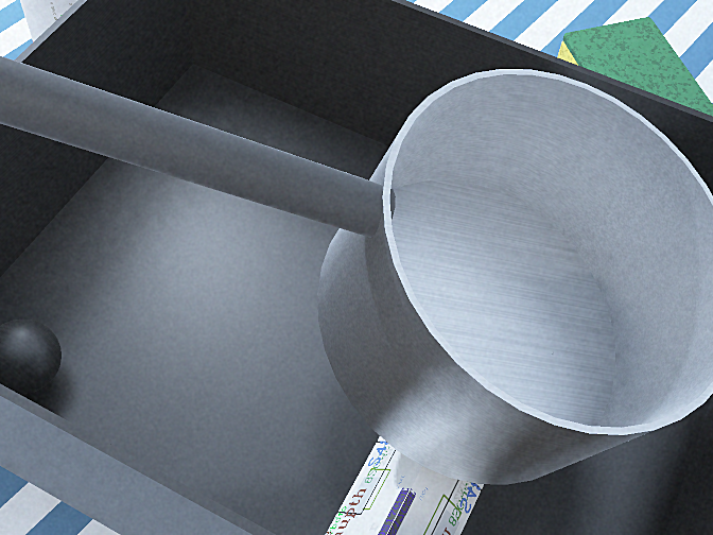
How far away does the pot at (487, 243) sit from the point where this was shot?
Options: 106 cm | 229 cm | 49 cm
49 cm
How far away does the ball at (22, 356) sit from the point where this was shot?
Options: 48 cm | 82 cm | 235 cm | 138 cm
48 cm
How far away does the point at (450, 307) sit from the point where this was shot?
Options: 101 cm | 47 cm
47 cm
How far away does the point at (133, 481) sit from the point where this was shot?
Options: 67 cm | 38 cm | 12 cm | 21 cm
38 cm
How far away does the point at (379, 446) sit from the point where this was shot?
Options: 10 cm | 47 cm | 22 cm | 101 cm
47 cm
